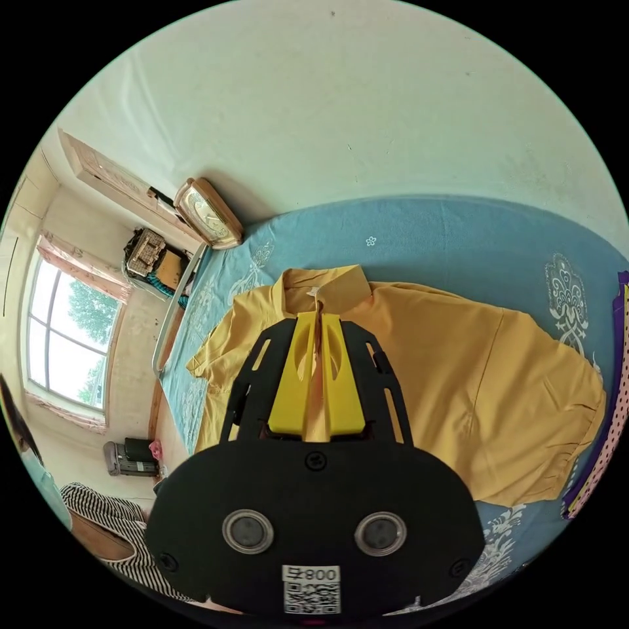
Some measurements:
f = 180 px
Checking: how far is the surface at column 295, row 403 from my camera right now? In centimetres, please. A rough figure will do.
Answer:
7
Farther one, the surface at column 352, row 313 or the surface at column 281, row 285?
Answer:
surface at column 281, row 285
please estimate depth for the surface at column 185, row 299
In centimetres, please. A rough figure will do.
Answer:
184
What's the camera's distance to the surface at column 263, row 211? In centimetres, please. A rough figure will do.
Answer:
58
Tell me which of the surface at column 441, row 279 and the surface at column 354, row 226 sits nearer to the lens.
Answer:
surface at column 441, row 279
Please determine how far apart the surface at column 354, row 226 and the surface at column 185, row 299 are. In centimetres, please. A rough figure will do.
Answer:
220
